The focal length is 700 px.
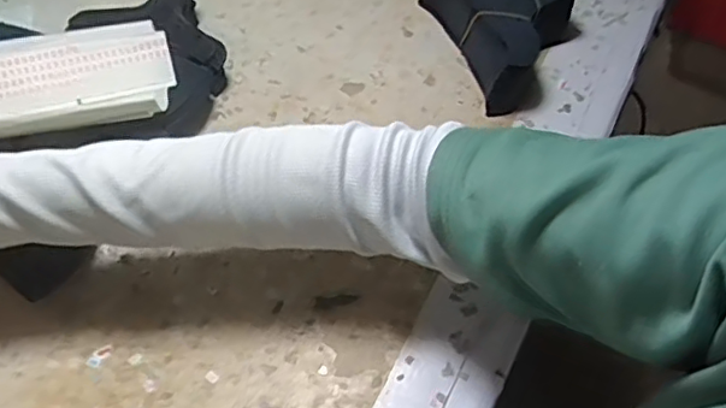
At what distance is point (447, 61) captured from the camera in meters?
0.567

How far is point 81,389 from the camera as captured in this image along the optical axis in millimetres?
409

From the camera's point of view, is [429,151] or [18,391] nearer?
[429,151]

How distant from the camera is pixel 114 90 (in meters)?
0.483

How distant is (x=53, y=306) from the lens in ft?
1.448

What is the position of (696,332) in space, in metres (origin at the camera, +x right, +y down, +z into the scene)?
(0.123, 0.047, 0.256)

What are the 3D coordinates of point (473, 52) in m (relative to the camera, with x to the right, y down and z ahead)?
(0.087, -0.120, 0.547)

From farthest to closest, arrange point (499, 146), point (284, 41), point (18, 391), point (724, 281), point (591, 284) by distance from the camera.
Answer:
point (284, 41)
point (18, 391)
point (499, 146)
point (591, 284)
point (724, 281)

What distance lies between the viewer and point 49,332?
430mm

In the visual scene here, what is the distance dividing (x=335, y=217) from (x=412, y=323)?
0.107 metres

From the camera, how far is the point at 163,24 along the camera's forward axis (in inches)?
20.41

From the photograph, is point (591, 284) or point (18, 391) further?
point (18, 391)

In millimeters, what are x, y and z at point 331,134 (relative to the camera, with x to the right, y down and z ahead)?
(-16, -37, 369)

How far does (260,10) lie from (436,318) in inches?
12.63

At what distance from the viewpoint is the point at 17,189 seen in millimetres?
347

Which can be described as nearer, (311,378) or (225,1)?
(311,378)

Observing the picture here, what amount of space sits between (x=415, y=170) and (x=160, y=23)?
0.269 metres

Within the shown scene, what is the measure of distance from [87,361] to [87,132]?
0.150 m

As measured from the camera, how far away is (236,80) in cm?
55.7

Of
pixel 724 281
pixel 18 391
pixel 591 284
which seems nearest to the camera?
pixel 724 281

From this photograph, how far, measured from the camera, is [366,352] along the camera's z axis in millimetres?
425

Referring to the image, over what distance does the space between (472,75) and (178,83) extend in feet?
0.747

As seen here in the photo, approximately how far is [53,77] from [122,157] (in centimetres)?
16.5
